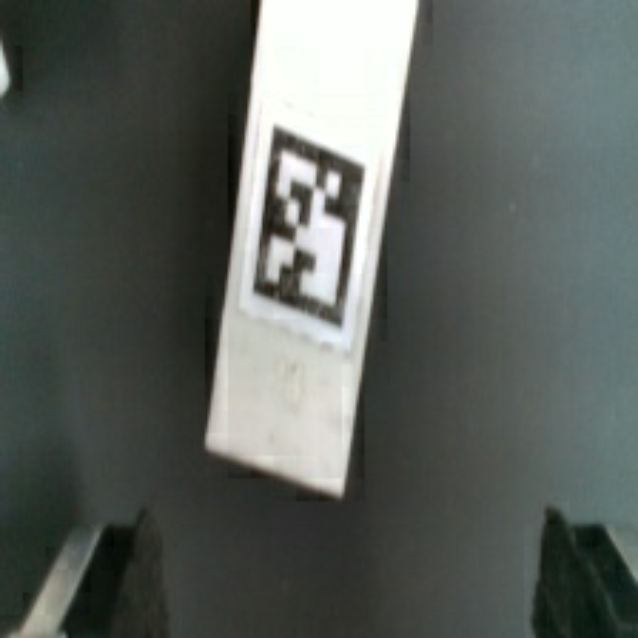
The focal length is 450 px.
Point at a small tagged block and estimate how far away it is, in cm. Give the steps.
Position in the image: (328, 75)
Edge pixels: (234, 227), (377, 249)
Span in the image = sqrt((377 - 234)^2 + (249 - 227)^2) = 145 px
True span: about 2.9 cm
Distance = focal length * true span / span in the image = 450 * 2.9 / 145 = 9.0 cm
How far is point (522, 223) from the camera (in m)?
0.13
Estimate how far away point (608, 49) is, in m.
0.12
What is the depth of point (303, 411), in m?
0.09
